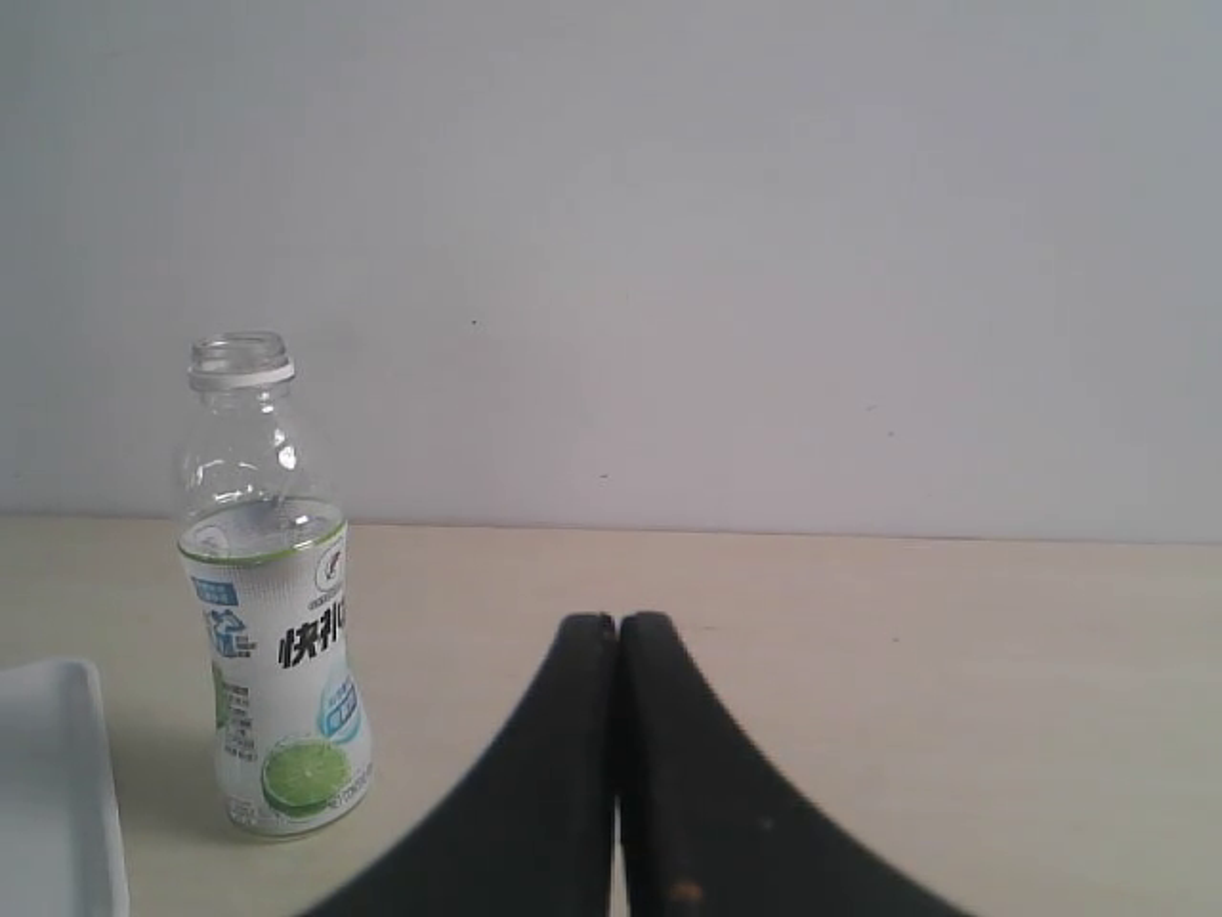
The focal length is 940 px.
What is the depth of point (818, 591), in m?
0.650
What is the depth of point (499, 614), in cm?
63.2
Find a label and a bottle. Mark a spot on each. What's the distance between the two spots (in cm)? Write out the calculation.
Label: at (294, 763), depth ≈ 42.9 cm
Bottle: at (264, 530), depth ≈ 40.3 cm
Offset across the image ≈ 10.8 cm
Depth offset = 42.9 − 40.3 = 2.6 cm
Straight-line distance = √(offset across the image² + depth offset²) = √(10.8² + 2.6²) = 11.1 cm
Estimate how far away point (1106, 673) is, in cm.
54.8
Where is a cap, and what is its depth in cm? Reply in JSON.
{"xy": [231, 362], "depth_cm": 39.3}
